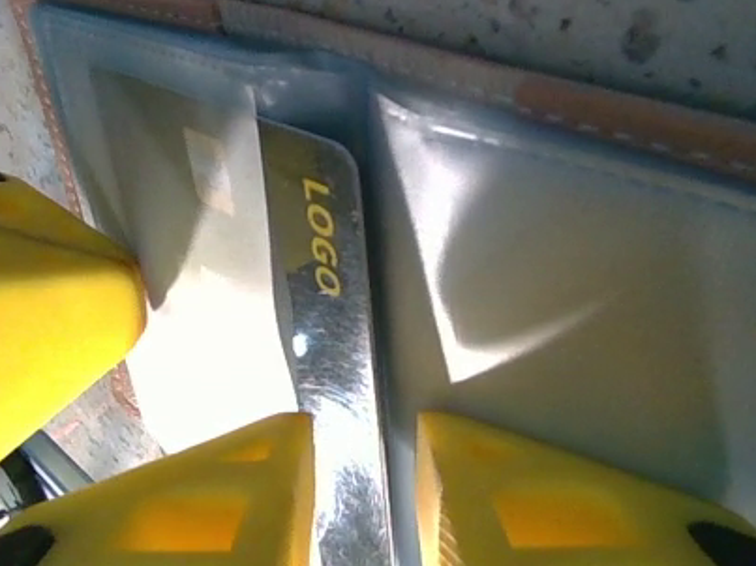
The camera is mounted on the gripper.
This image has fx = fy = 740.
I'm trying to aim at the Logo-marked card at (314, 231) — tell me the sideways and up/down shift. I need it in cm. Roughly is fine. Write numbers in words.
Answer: Left by one centimetre / up by three centimetres
